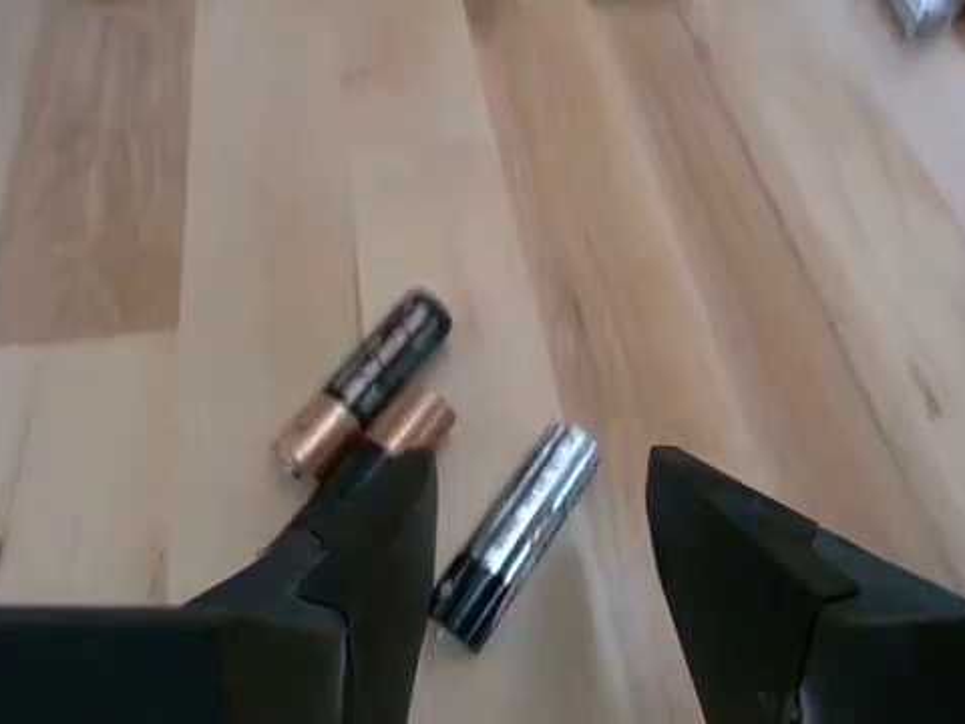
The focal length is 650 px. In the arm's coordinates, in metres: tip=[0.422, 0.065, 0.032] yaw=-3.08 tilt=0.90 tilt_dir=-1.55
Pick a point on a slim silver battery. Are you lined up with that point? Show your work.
Slim silver battery: pixel (489, 572)
Where the gripper would land, going straight down: (528, 519)
Error right in the picture ≈ -0.008 m
Error up in the picture ≈ -0.011 m
Picture right, in the arm's axes = (cos(yaw), sin(yaw)) = (cos(-3.08), sin(-3.08)) = (-0.998, -0.062)
Picture up, in the arm's axes = (-sin(yaw), cos(yaw)) = (0.062, -0.998)
Move = error right · picture right + error up · picture up = -0.008 · (-0.998, -0.062) + (-0.011) · (0.062, -0.998) = (0.007, 0.011) m
Target = tip + move = (0.422, 0.065) + (0.007, 0.011) = (0.429, 0.076) m
Distance to move = √(0.007² + 0.011²) = 0.013 m
Lined up (within 0.02 m)? 0.013 < 0.02, so yes
